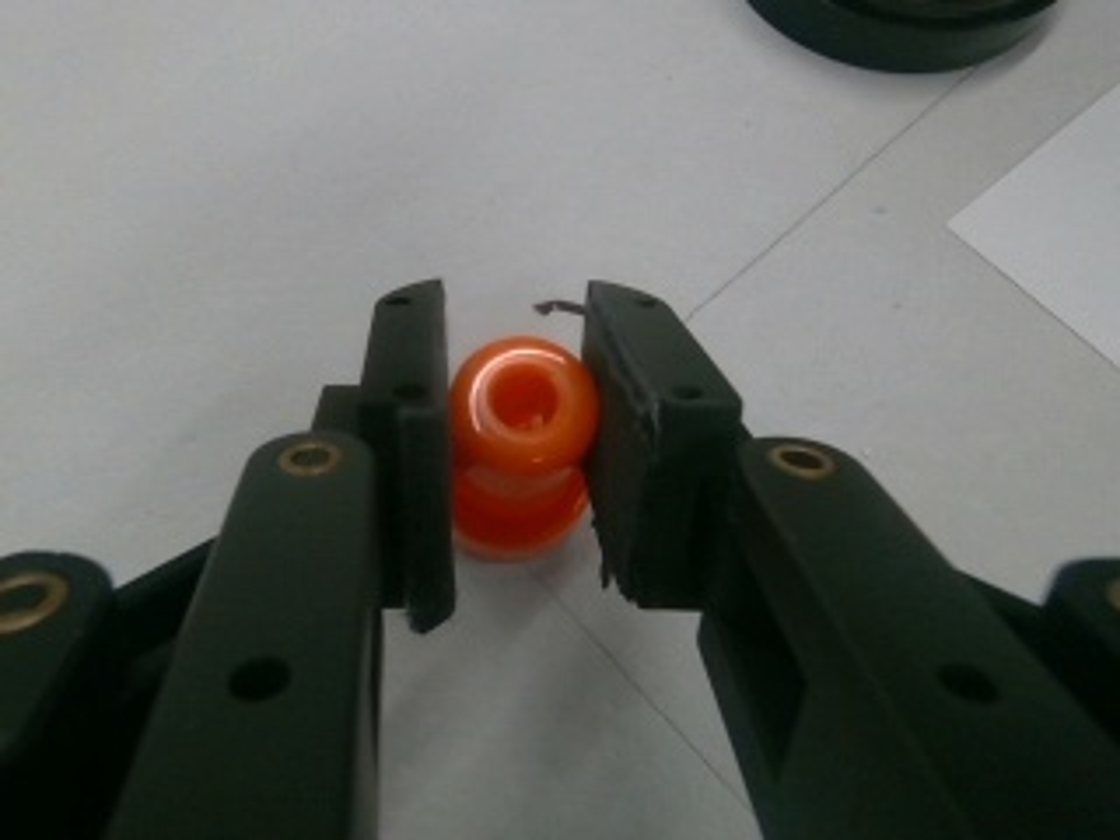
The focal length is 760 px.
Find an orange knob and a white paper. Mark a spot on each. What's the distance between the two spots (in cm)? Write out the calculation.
Orange knob: pixel (519, 386), depth ≈ 10.4 cm
White paper: pixel (1086, 225), depth ≈ 13.7 cm
Difference across the image ≈ 11.0 cm
Depth difference = 13.7 − 10.4 = 3.3 cm
Total distance = √(difference across the image² + depth difference²) = √(11.0² + 3.3²) = 11.5 cm
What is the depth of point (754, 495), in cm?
7.3
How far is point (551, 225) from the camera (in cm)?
13.8
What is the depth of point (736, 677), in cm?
7.8
